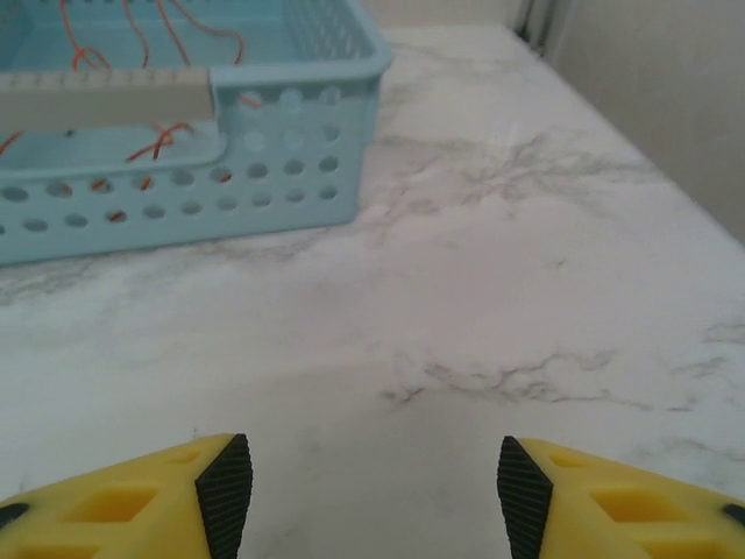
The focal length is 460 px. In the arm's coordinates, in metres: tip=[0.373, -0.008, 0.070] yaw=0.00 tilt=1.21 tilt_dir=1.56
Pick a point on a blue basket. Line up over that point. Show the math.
Blue basket: pixel (275, 165)
Going straight down, the gripper lands at: (366, 538)
Offset right in the picture ≈ -0.040 m
Offset up in the picture ≈ 0.121 m
Picture right, in the arm's axes = (cos(yaw), sin(yaw)) = (cos(0.00), sin(0.00)) = (1.000, 0.000)
Picture up, in the arm's axes = (-sin(yaw), cos(yaw)) = (0.000, 1.000)
Move = offset right × picture right + offset up × picture up = -0.040 × (1.000, 0.000) + 0.121 × (0.000, 1.000) = (-0.040, 0.121) m
Target = tip + move = (0.373, -0.008) + (-0.040, 0.121) = (0.333, 0.113) m
Length of the move = √((-0.040)² + 0.121²) = 0.127 m
Already lined up (within 0.02 m)? 0.127 ≥ 0.02, so no
